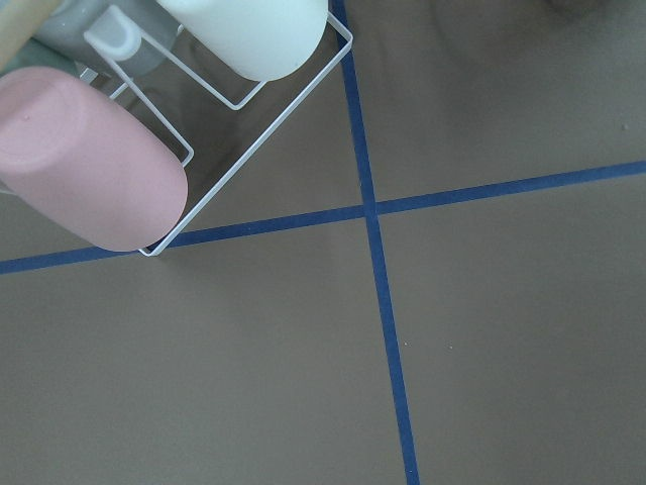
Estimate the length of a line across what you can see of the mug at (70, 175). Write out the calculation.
Real span ≈ 6.6 cm
Edge pixels: (44, 215), (118, 105)
Span in the image = sqrt((118 - 44)^2 + (215 - 105)^2) = 133 px
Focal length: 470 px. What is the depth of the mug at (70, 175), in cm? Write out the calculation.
Distance from the camera = focal length * real span / span in the image = 470 * 6.6 / 133 = 23.3 cm
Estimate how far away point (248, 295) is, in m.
0.361
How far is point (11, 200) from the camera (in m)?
0.360
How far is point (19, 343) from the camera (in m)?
0.360
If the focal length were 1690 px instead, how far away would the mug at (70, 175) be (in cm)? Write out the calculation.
Distance from the camera = focal length * real span / span in the image = 1690 * 6.6 / 133 = 83.9 cm
